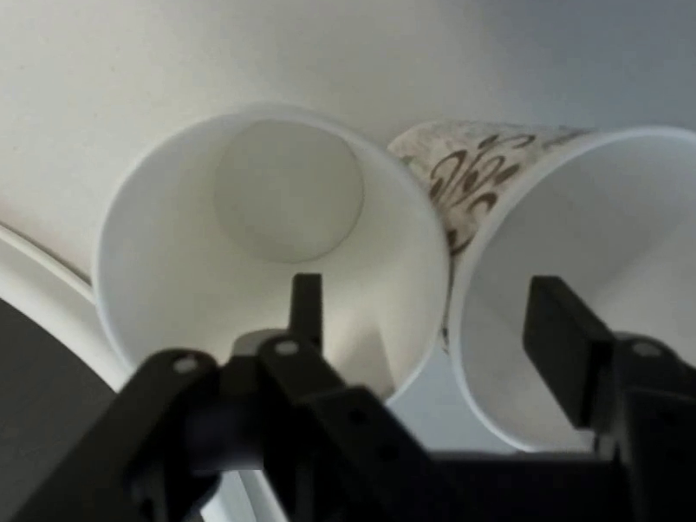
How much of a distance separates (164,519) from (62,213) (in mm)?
196

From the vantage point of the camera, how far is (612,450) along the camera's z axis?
0.110m

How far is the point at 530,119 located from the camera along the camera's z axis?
0.264 meters

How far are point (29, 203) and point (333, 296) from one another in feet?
0.442

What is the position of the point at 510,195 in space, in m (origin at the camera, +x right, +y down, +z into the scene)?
(0.037, -0.015, 0.149)

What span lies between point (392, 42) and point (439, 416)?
0.172m

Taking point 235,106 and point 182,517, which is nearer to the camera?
point 182,517

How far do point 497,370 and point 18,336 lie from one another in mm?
190

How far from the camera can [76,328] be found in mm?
243

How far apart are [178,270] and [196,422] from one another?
0.101 meters

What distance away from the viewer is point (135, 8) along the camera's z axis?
23.7 cm

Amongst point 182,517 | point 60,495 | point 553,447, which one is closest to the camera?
point 60,495

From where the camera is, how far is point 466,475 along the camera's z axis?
9.2cm

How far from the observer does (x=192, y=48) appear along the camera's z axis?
0.800ft

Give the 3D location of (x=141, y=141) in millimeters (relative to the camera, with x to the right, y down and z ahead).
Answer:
(-84, -49, 254)

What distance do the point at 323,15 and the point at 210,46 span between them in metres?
0.046

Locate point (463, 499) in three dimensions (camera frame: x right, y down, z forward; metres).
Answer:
(0.014, 0.029, 0.078)

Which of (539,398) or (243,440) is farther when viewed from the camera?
(539,398)

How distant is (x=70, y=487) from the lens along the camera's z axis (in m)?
0.085

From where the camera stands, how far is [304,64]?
9.81 inches

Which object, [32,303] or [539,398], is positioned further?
[32,303]

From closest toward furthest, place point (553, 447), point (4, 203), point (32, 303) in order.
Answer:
point (553, 447), point (32, 303), point (4, 203)

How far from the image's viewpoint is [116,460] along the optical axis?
0.295 feet
